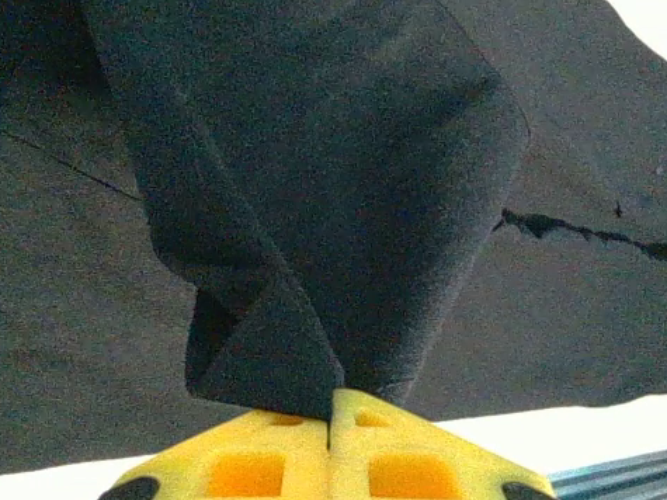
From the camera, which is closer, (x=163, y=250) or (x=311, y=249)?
(x=163, y=250)

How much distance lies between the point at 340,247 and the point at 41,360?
0.110 m

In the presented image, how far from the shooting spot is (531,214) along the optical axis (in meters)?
0.331

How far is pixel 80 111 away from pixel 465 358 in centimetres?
24.8

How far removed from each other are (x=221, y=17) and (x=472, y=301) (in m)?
0.210

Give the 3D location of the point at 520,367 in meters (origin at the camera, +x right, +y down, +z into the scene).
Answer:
(0.123, 0.077, 0.367)

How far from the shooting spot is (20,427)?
181 millimetres

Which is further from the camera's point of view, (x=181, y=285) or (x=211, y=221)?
(x=181, y=285)

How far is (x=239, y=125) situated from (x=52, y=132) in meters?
0.062

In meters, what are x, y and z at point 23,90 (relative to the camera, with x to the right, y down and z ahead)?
(-0.092, -0.047, 0.157)

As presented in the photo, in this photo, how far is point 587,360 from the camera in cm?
42.3

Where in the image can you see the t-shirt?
[294,233]

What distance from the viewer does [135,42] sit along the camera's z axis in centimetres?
16.1

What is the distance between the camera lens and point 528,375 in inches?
14.80

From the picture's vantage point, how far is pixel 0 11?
0.490 ft

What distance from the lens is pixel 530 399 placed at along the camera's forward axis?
0.386 metres

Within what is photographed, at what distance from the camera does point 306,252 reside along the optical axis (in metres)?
0.204

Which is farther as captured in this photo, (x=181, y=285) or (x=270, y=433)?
(x=181, y=285)
